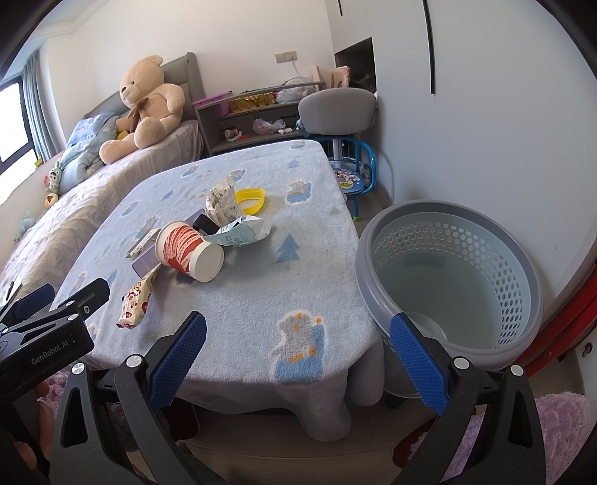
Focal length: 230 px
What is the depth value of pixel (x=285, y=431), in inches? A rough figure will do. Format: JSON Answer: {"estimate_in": 18}
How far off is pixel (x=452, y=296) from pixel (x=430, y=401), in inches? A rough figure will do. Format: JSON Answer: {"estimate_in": 15}
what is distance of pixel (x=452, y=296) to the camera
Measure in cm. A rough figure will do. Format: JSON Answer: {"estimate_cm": 36}
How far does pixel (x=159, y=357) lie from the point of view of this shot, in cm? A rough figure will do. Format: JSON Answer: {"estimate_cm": 7}
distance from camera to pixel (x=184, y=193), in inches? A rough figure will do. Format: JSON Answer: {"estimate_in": 20}
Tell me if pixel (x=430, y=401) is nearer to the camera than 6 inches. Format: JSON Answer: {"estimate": true}
